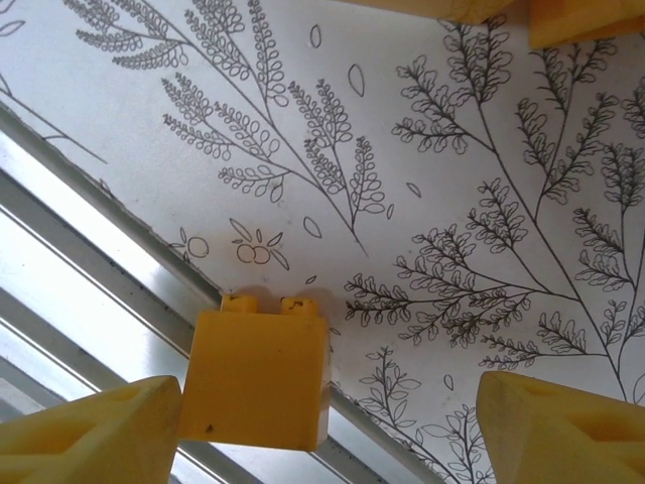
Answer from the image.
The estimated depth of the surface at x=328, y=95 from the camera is 3.6 inches.
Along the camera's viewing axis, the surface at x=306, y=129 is 3.7 inches out.
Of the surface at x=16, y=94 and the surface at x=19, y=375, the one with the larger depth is the surface at x=19, y=375.
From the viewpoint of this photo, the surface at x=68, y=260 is 4.2 inches away.
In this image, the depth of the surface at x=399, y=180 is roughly 3.8 inches.
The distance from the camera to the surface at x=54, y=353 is 4.4 inches.
